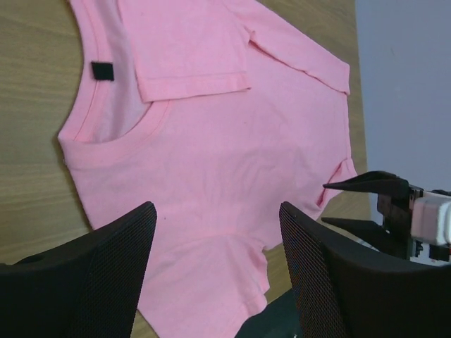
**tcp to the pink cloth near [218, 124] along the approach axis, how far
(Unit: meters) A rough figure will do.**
0.18 m

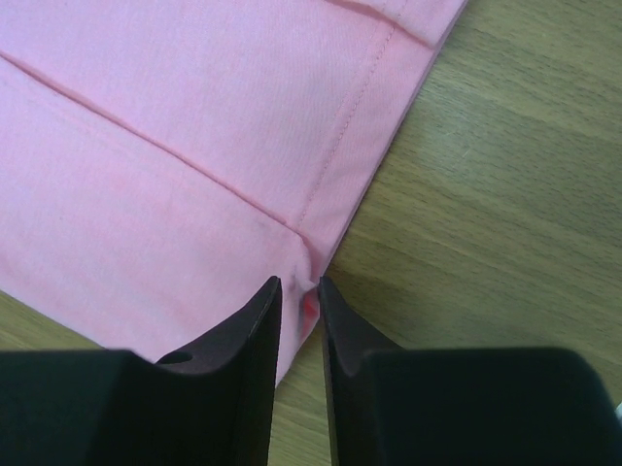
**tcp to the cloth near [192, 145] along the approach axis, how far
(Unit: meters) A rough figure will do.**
0.05 m

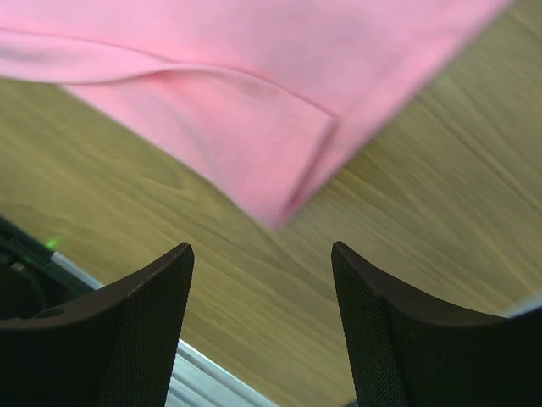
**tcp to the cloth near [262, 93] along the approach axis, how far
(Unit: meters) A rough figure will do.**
0.07 m

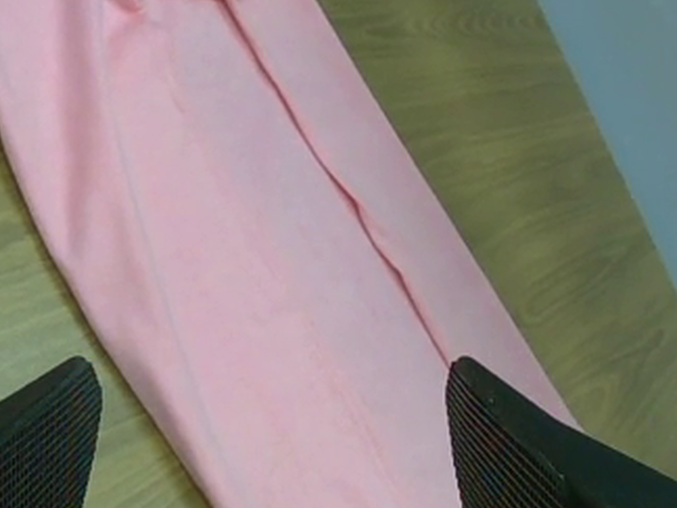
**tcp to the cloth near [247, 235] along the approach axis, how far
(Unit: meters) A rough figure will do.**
0.19 m

